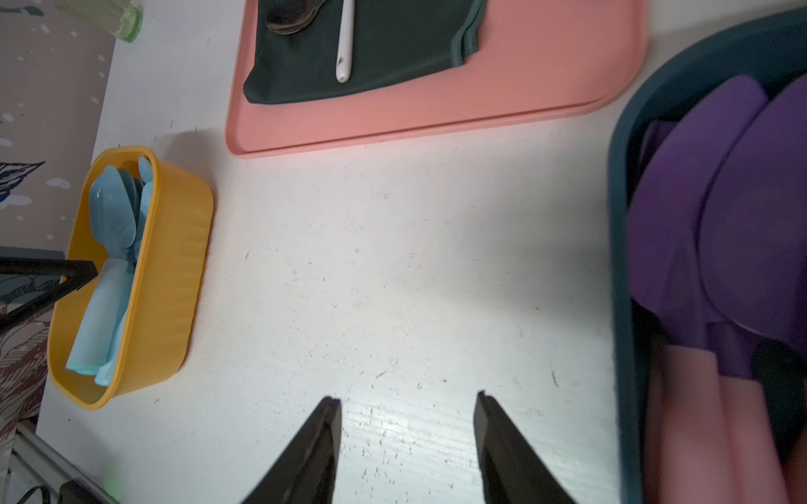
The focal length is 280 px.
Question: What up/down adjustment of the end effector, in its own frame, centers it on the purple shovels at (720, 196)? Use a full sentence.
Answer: In the wrist view, the vertical jog that puts the tool tip in line with the purple shovels at (720, 196) is 5.0 centimeters up.

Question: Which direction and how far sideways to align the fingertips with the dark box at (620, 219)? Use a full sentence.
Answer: I need to move sideways to line up with the dark box at (620, 219), and the move is 8.7 centimeters to the right.

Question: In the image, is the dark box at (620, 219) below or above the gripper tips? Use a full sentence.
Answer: The dark box at (620, 219) appears above the gripper tips in the image.

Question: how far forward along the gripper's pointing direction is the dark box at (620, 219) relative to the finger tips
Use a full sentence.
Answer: In the gripper's forward direction, the gap from the tips to the dark box at (620, 219) measures 4.6 centimeters.

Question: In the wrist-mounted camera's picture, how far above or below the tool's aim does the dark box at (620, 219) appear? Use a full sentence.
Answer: In the tool frame, the up-or-down offset from the tool line to the dark box at (620, 219) is 4.7 centimeters up.

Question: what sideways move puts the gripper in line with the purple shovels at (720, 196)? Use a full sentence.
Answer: In the left-right direction, the purple shovels at (720, 196) are displaced from the claw by 14.5 centimeters to the right.

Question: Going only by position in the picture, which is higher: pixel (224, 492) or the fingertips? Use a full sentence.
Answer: The fingertips are higher in the picture.

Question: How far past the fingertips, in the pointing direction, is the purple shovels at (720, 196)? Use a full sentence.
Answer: The axial distance from the jaws to the purple shovels at (720, 196) is 6.5 centimeters.

